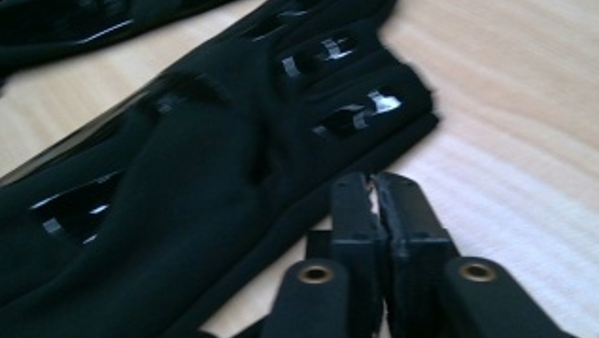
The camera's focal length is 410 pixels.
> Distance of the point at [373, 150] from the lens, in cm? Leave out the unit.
14.4
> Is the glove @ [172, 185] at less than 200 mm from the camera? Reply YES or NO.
YES
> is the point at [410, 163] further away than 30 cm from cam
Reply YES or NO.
NO
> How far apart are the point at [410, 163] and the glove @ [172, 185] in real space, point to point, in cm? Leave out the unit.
8.0
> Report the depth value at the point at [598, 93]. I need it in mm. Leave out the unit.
143
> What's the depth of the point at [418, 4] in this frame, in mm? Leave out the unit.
181
